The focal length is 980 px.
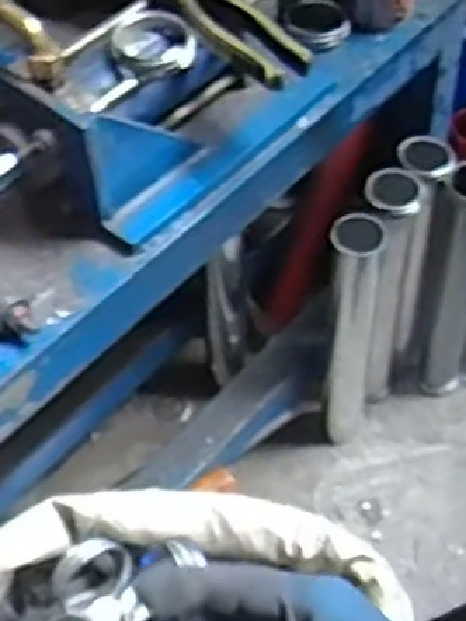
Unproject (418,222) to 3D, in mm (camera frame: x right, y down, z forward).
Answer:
(193, -92, 1003)

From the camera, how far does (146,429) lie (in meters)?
1.223

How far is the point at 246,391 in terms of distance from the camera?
1.065m

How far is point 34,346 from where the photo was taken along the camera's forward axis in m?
0.702

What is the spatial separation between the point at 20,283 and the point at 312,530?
276mm

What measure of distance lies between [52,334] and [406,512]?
57.6 centimetres

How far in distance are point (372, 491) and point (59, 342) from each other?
0.551m

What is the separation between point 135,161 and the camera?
2.454 feet

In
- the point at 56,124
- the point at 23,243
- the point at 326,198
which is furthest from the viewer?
the point at 326,198

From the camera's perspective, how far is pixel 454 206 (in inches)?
38.66

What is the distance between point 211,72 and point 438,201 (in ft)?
1.038

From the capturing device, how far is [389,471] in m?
1.160

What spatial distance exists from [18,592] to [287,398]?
49.0 cm

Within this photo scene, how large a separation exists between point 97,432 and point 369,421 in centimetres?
33.3

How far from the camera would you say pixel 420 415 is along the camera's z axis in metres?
1.202

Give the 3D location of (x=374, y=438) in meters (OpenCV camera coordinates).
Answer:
(0.173, 0.156, 1.184)

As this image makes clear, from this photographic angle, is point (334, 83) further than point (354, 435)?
No

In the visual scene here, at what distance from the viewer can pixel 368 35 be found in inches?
35.60

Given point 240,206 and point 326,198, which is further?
point 326,198

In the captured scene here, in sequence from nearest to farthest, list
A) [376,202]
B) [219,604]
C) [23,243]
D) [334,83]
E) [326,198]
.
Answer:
[219,604] → [23,243] → [334,83] → [376,202] → [326,198]

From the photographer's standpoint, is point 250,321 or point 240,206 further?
point 250,321

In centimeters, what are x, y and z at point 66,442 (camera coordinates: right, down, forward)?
(-18.7, 15.1, 114.9)

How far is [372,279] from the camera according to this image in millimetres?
1018
